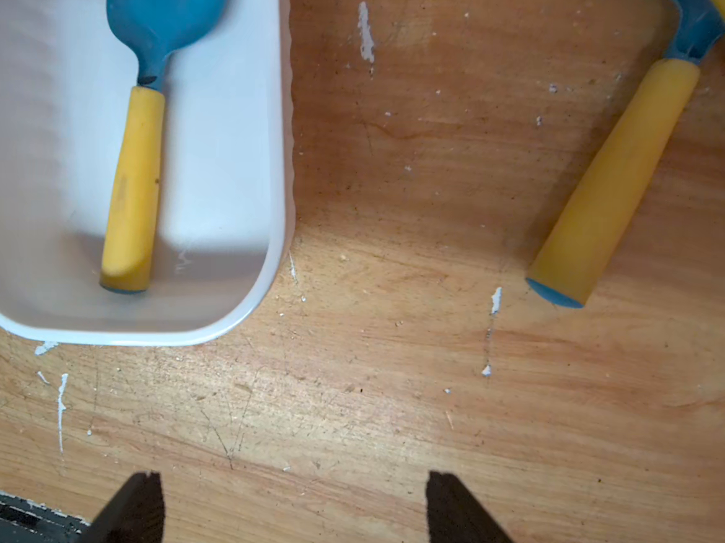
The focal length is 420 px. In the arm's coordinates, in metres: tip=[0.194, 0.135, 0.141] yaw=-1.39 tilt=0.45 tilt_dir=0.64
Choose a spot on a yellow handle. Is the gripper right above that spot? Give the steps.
Yellow handle: at (569, 265)
Spot straight below the gripper: (357, 349)
Error right in the picture ~ 0.093 m
Error up in the picture ~ 0.045 m
Picture right, in the arm's axes = (cos(yaw), sin(yaw)) = (cos(-1.39), sin(-1.39)) = (0.180, -0.984)
Picture up, in the arm's axes = (-sin(yaw), cos(yaw)) = (0.984, 0.180)
Move = error right * picture right + error up * picture up = 0.093 * (0.180, -0.984) + 0.045 * (0.984, 0.180) = (0.061, -0.083) m
Target = tip + move = (0.194, 0.135) + (0.061, -0.083) = (0.255, 0.052) m
Distance to move = sqrt(0.061**2 + (-0.083)**2) = 0.103 m
Lined up (within 0.02 m)? 0.103 >= 0.02, so no
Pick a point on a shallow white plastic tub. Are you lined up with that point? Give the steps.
Shallow white plastic tub: at (31, 66)
Spot straight below the gripper: (357, 349)
Error right in the picture ~ -0.183 m
Error up in the picture ~ 0.144 m
Picture right, in the arm's axes = (cos(yaw), sin(yaw)) = (cos(-1.39), sin(-1.39)) = (0.180, -0.984)
Picture up, in the arm's axes = (-sin(yaw), cos(yaw)) = (0.984, 0.180)
Move = error right * picture right + error up * picture up = -0.183 * (0.180, -0.984) + 0.144 * (0.984, 0.180) = (0.109, 0.206) m
Target = tip + move = (0.194, 0.135) + (0.109, 0.206) = (0.303, 0.341) m
Distance to move = sqrt(0.109**2 + 0.206**2) = 0.233 m
Lined up (within 0.02 m)? 0.233 >= 0.02, so no
